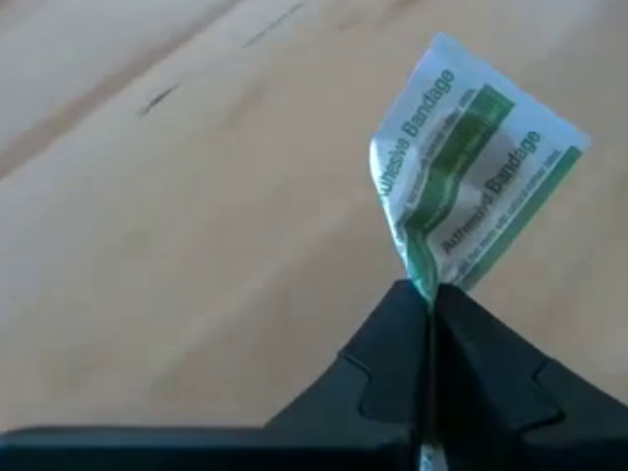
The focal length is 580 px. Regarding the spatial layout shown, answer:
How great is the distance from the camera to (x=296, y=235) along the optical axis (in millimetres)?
177

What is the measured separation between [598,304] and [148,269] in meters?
0.133

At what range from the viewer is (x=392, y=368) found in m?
0.071

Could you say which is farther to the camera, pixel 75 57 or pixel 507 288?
pixel 75 57

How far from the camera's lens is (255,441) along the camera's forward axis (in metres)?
0.036

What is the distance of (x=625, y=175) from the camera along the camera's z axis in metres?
0.166

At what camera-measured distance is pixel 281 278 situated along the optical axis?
0.174 meters

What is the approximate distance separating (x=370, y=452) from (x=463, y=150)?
0.074m

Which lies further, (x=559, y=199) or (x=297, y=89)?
(x=297, y=89)

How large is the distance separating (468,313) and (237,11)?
0.151m

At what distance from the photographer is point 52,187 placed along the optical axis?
192mm

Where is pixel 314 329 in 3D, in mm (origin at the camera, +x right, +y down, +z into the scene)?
(1, 27, 168)

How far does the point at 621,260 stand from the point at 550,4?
9.0 cm

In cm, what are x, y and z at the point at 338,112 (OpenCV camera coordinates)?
(0.8, -4.0, 18.5)

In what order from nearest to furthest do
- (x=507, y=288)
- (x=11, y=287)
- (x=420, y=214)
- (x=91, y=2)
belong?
(x=420, y=214) → (x=507, y=288) → (x=11, y=287) → (x=91, y=2)

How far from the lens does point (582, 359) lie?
0.155 meters

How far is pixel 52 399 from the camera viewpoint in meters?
0.174

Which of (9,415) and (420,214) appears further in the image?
(9,415)

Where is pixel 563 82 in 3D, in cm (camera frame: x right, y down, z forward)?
(8.1, -5.0, 17.7)

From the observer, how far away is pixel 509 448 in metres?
0.060

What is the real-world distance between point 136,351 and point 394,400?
0.127m

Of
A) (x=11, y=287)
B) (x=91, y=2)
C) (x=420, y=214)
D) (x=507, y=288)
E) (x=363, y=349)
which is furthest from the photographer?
(x=91, y=2)

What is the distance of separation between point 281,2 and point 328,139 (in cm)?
5.5
